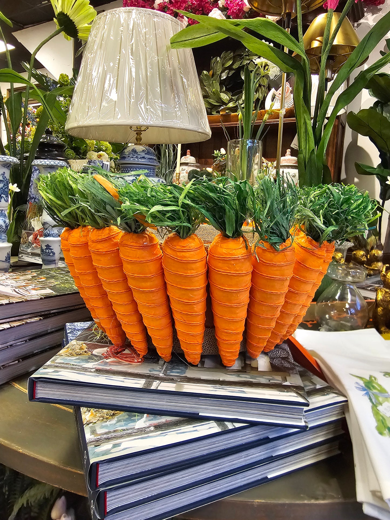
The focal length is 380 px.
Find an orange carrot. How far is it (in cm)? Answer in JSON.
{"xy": [229, 292], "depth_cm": 48.7}
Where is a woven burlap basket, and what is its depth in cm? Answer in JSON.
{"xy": [210, 329], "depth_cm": 57.4}
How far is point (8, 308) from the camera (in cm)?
67.2
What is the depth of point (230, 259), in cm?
46.6
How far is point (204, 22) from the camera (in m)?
0.697
